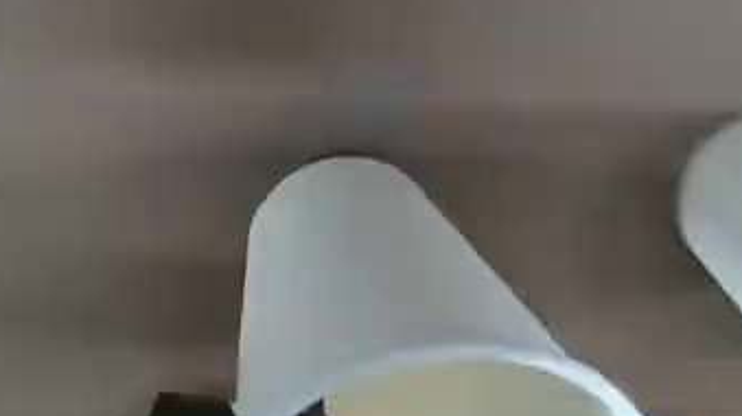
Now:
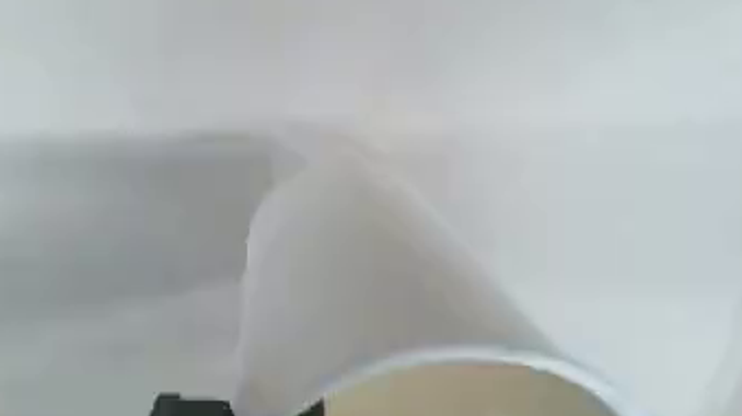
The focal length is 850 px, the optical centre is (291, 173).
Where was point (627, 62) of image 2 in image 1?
out of view
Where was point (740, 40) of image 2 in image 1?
out of view
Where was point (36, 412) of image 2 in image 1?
out of view
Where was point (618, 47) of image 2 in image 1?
out of view
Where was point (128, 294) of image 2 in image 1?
out of view
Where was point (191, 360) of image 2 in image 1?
out of view
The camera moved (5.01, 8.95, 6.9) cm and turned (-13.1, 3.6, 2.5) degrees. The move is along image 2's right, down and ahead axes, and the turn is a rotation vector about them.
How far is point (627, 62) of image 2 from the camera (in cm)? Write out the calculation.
Same point in image 1: out of view, so can't triangulate
Depth by eye ≈ 24.5 cm
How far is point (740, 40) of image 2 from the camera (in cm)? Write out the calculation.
Same point in image 1: out of view, so can't triangulate
Depth by eye ≈ 24.4 cm
